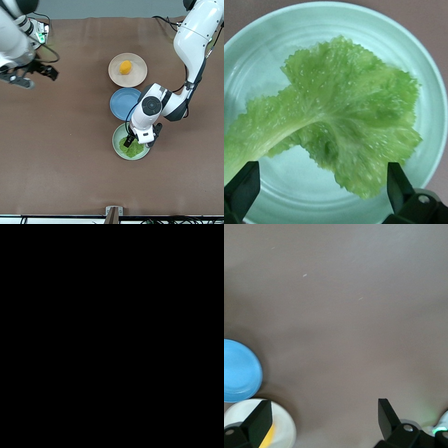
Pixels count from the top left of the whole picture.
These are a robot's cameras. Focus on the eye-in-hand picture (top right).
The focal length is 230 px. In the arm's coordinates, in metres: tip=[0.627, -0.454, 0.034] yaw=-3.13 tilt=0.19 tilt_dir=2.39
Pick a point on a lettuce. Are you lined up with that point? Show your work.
Lettuce: at (336, 112)
Where the gripper would land: (320, 156)
Offset right in the picture ≈ 0.012 m
Offset up in the picture ≈ 0.042 m
Picture right, in the arm's axes = (cos(yaw), sin(yaw)) = (cos(-3.13), sin(-3.13)) = (-1.000, -0.012)
Picture up, in the arm's axes = (-sin(yaw), cos(yaw)) = (0.012, -1.000)
Move = offset right × picture right + offset up × picture up = 0.012 × (-1.000, -0.012) + 0.042 × (0.012, -1.000) = (-0.011, -0.042) m
New position = tip + move = (0.627, -0.454) + (-0.011, -0.042) = (0.616, -0.496) m
Distance to move = √((-0.011)² + (-0.042)²) = 0.043 m
Lined up (within 0.02 m)? 0.043 ≥ 0.02, so no
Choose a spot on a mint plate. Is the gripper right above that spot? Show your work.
Mint plate: at (255, 64)
Where the gripper would land: (320, 156)
Offset right in the picture ≈ -0.047 m
Offset up in the picture ≈ 0.080 m
Picture right, in the arm's axes = (cos(yaw), sin(yaw)) = (cos(-3.13), sin(-3.13)) = (-1.000, -0.012)
Picture up, in the arm's axes = (-sin(yaw), cos(yaw)) = (0.012, -1.000)
Move = offset right × picture right + offset up × picture up = -0.047 × (-1.000, -0.012) + 0.080 × (0.012, -1.000) = (0.048, -0.079) m
New position = tip + move = (0.627, -0.454) + (0.048, -0.079) = (0.675, -0.533) m
Distance to move = √(0.048² + (-0.079)²) = 0.092 m
Lined up (within 0.02 m)? 0.092 ≥ 0.02, so no
